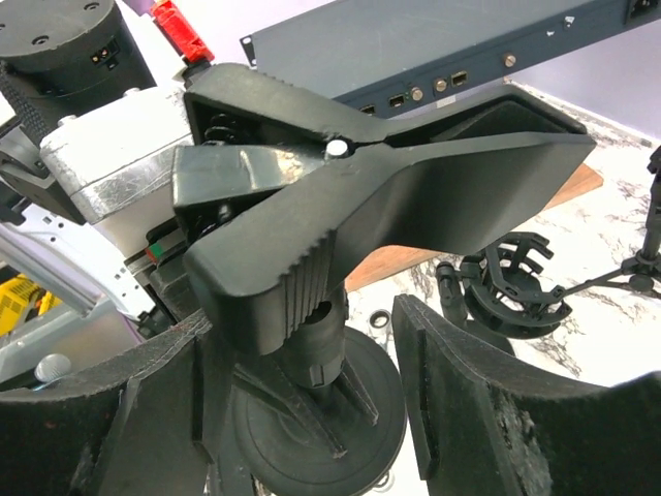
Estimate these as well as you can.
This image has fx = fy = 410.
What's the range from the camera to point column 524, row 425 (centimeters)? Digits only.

4.8

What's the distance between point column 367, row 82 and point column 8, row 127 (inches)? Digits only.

11.0

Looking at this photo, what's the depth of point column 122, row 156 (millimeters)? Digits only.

110

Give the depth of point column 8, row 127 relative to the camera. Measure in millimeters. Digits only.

245

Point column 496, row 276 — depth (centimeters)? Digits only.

34.7

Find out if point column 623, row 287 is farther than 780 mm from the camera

no

